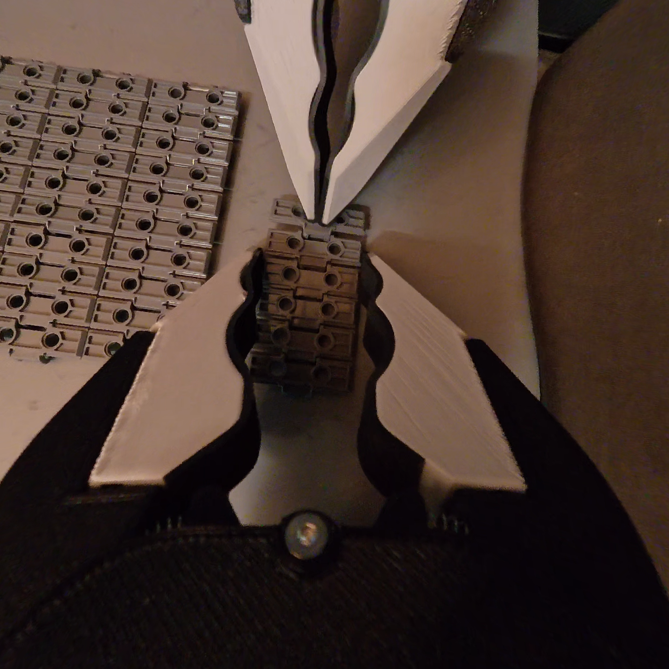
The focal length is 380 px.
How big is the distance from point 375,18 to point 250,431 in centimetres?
20.0

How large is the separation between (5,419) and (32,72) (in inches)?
5.64

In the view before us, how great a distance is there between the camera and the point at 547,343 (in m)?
0.155

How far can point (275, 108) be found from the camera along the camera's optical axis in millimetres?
114

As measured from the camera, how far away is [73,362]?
0.137m

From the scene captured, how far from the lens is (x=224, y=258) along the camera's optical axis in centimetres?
14.8

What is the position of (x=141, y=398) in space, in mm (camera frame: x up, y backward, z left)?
(-12, -76, 40)

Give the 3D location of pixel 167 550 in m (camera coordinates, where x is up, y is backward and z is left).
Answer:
(-0.028, -0.052, 0.023)

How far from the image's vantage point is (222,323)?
9.6 cm

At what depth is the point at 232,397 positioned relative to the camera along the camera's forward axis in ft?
0.256

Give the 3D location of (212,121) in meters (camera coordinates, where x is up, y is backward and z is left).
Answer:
(0.091, -0.148, 0.052)

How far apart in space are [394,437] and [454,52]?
0.100 metres

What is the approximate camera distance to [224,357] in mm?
86

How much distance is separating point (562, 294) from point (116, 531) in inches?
6.35

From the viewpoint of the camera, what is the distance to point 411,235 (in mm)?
158

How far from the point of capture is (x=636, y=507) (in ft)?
0.456

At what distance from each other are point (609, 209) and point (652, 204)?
0.042 feet

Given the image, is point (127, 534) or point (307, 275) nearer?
point (127, 534)

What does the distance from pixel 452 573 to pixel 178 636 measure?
0.034 meters
